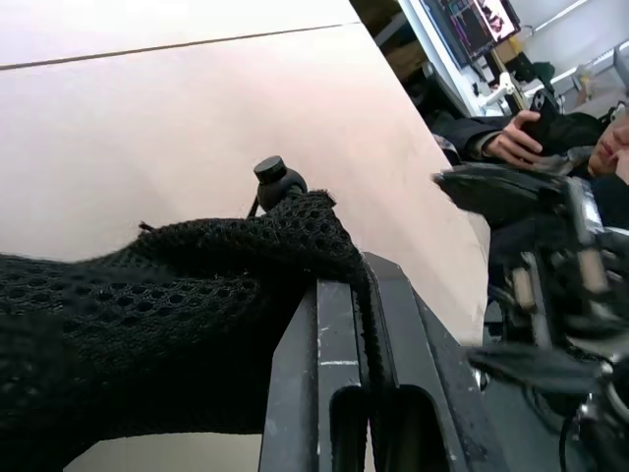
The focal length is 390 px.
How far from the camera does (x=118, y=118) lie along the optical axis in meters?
0.19

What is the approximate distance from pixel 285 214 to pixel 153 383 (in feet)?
0.14

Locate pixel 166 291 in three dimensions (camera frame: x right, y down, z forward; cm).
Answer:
(-3.1, 1.1, 7.9)

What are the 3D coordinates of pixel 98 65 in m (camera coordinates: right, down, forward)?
(-0.110, -0.088, 0.192)

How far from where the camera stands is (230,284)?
3.19 inches

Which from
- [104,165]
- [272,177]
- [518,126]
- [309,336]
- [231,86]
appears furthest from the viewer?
[518,126]

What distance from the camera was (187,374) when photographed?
7.9 centimetres

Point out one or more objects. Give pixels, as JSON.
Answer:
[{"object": "black mesh drawstring pouch", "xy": [167, 314]}]

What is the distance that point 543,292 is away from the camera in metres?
0.18

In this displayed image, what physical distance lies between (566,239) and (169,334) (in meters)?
0.18

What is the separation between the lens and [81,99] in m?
0.18

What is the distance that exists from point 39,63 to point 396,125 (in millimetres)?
377

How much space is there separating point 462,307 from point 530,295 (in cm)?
22.5

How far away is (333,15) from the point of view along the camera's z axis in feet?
1.52

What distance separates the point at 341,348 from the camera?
61mm

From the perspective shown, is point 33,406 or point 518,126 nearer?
point 33,406

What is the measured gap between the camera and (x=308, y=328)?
0.07 meters

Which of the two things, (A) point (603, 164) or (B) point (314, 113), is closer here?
(B) point (314, 113)
